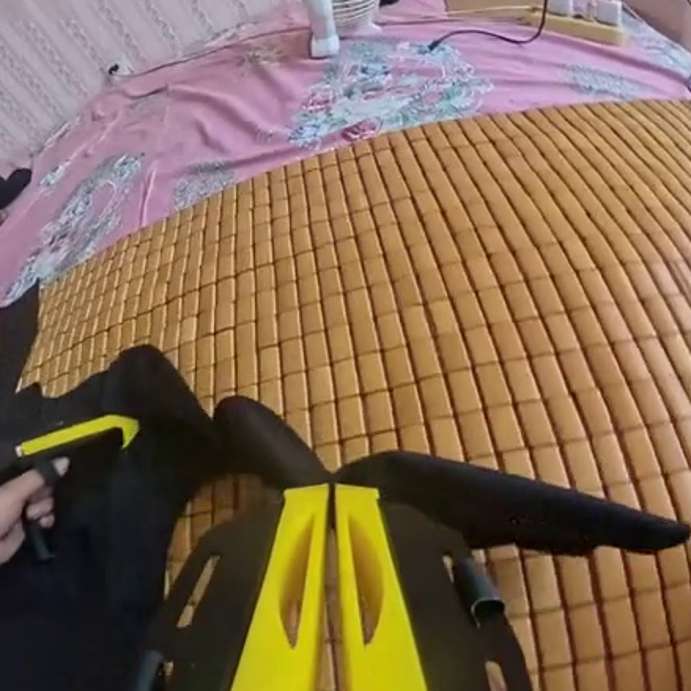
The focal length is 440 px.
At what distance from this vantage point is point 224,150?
0.648m

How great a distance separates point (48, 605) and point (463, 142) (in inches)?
25.75

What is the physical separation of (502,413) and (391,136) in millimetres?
397

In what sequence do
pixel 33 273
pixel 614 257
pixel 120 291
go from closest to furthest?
pixel 614 257 < pixel 120 291 < pixel 33 273

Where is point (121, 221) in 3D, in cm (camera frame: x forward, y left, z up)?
(64.0, 33.6, 21.0)

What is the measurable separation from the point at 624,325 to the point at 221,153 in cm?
58.3

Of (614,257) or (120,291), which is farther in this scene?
(120,291)

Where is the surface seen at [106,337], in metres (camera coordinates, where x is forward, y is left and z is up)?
(0.486, 0.281, 0.023)

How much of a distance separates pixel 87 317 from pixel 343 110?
448 mm

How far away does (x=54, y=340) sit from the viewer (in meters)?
0.528

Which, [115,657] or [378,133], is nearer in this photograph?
[115,657]

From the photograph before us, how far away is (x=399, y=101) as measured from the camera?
595 mm

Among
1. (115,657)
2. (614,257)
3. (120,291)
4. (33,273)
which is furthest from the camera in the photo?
(33,273)

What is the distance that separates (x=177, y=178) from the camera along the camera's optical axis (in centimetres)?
64.9

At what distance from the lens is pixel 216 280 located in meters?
0.474

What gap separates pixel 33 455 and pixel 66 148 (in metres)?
1.078

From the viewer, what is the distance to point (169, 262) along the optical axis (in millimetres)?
525

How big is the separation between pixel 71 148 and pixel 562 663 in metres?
1.376

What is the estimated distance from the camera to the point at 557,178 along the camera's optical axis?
42.8 centimetres

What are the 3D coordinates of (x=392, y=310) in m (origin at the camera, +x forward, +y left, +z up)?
(0.381, -0.040, 0.030)

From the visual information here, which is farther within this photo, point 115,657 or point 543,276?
point 543,276

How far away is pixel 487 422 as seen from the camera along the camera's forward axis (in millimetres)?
302

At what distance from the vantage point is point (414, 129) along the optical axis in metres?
0.538
